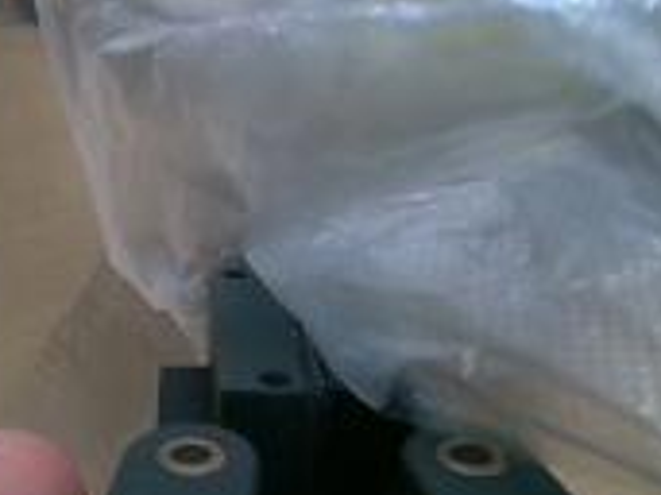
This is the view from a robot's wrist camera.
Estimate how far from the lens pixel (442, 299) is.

~8.0 cm

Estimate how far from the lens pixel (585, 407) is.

~7.8 cm

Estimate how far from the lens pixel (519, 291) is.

~7.9 cm

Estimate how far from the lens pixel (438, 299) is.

~8.1 cm

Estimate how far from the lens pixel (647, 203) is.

~7.9 cm

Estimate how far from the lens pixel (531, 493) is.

~7.1 cm

